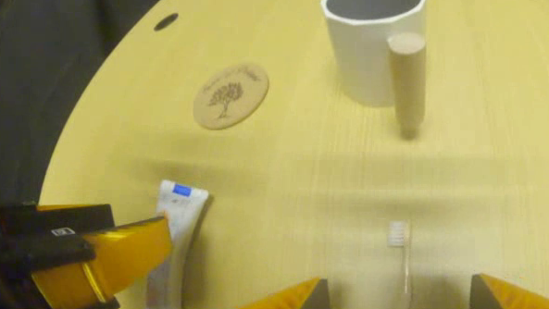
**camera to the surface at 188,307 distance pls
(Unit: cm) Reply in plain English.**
Relative to the camera, the surface at 188,307 sits at a depth of 23 cm.

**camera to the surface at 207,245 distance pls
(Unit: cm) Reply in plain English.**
Relative to the camera, the surface at 207,245 sits at a depth of 25 cm.

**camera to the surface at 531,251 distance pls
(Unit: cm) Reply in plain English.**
Relative to the camera, the surface at 531,251 sits at a depth of 14 cm.

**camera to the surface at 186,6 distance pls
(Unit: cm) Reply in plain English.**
Relative to the camera, the surface at 186,6 sits at a depth of 54 cm.

